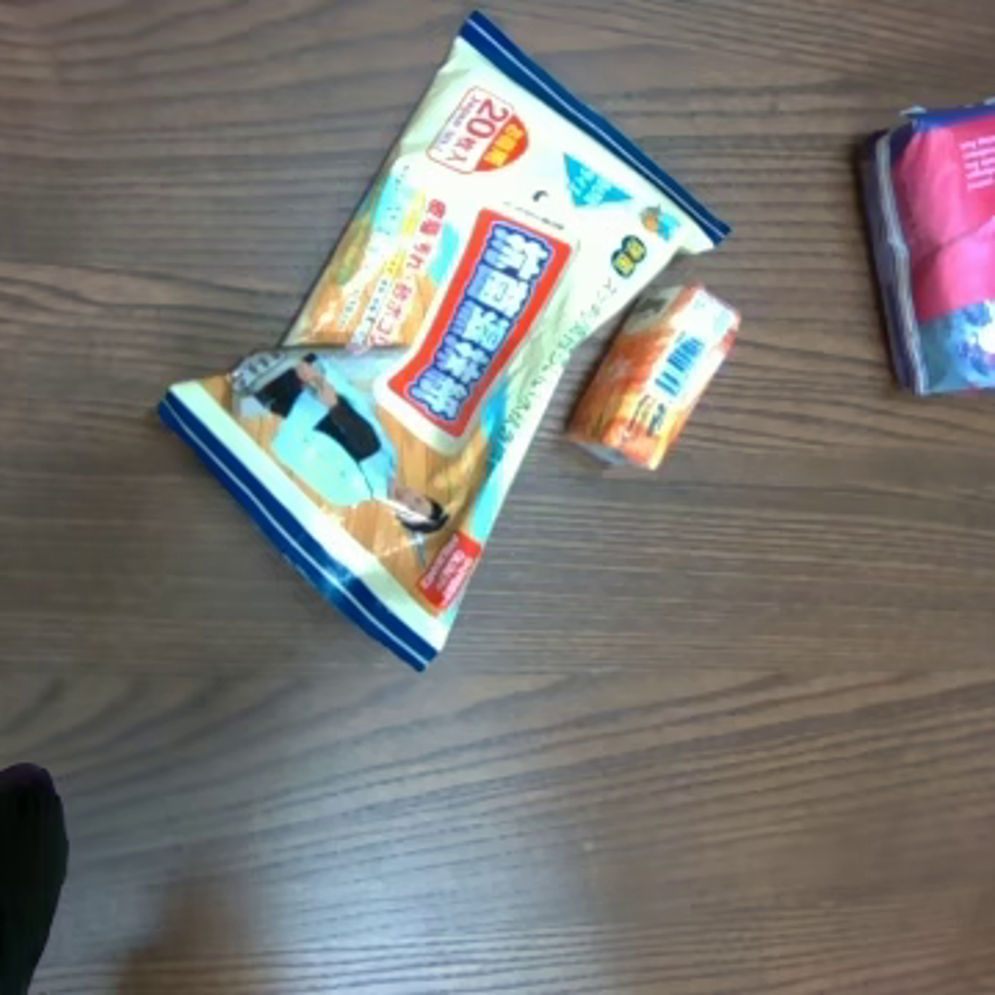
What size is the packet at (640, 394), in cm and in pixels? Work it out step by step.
Actual span ≈ 7.9 cm
Opposite edges: (603, 456), (704, 291)
Apparent span = √((704 − 603)² + (456 − 291)²) = 193 px
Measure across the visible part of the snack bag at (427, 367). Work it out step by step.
Actual span ≈ 22.1 cm
Opposite edges: (282, 548), (616, 132)
Apparent span = √((616 − 282)² + (548 − 132)²) = 533 px
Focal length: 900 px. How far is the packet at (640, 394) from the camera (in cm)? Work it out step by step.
Depth = focal length × actual span / apparent span = 900 × 7.9 / 193 = 36.8 cm
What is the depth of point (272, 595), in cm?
37.4
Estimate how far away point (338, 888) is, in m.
0.391
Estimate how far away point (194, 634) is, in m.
0.368
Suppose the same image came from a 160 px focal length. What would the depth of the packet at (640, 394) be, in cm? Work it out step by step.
Depth = focal length × actual span / apparent span = 160 × 7.9 / 193 = 6.5 cm
